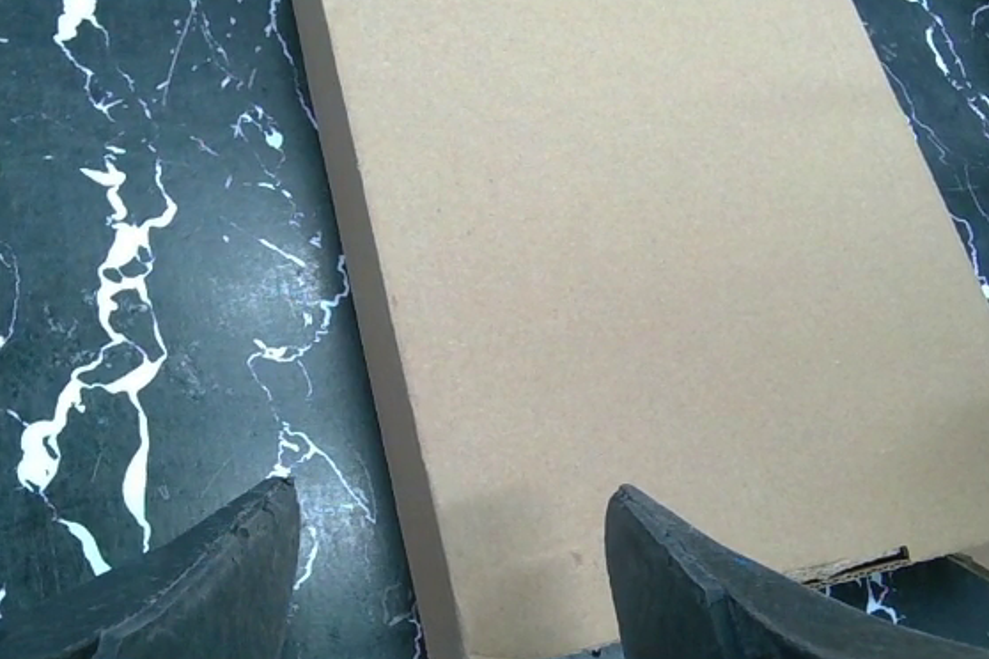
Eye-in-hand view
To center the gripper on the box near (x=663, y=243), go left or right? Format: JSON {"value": "right"}
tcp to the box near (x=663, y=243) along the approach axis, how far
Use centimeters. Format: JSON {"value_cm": 8.9}
